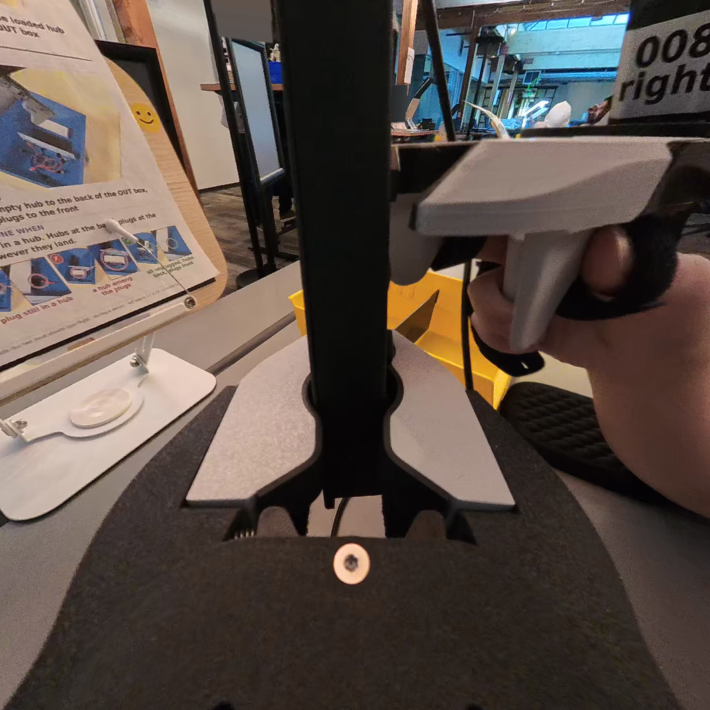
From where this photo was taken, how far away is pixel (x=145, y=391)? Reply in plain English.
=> The depth is 397 mm.
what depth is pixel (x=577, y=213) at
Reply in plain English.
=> 64 mm, roughly.
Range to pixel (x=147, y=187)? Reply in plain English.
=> Around 296 mm.
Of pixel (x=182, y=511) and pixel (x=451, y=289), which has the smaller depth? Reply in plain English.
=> Pixel (x=182, y=511) sits closer.
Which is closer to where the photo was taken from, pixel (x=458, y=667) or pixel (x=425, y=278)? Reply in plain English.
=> Pixel (x=458, y=667).
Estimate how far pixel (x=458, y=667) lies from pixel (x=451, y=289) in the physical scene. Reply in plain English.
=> They're about 490 mm apart.
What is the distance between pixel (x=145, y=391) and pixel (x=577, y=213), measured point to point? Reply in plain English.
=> Around 473 mm, point to point.
